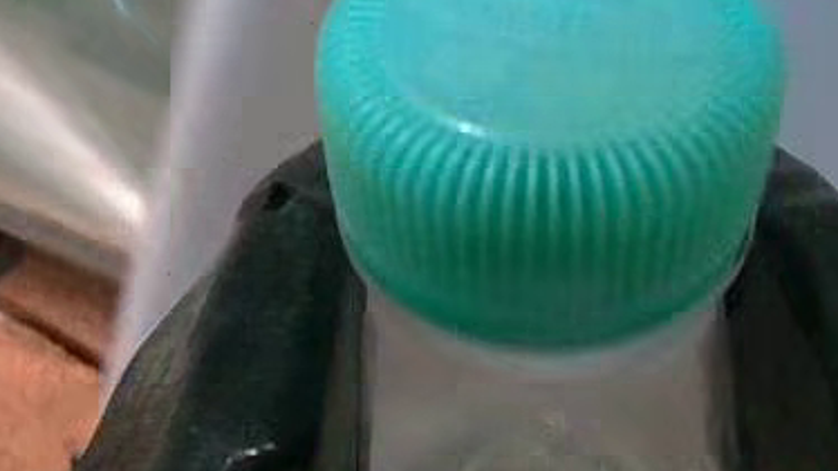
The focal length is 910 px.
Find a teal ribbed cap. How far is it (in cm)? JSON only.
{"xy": [547, 117], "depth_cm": 6.1}
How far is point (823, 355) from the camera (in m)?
0.062
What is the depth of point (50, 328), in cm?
35.5
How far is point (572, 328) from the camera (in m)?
0.065
